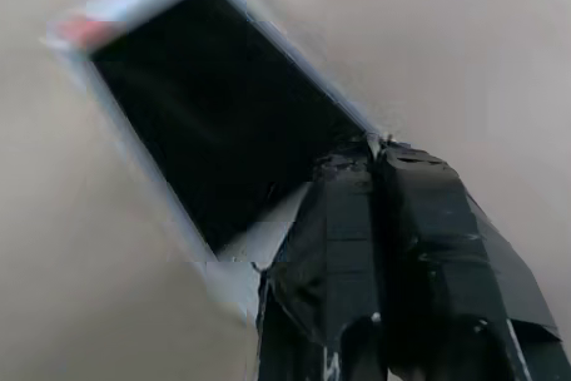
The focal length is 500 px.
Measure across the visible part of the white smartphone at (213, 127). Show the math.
Actual size ≈ 5.7 cm
Edges: (147, 173), (308, 64)
Size in pixels = √((308 - 147)² + (173 - 64)²) = 194 px
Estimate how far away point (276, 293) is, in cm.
6.0
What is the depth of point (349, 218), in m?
0.066
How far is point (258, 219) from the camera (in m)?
0.130
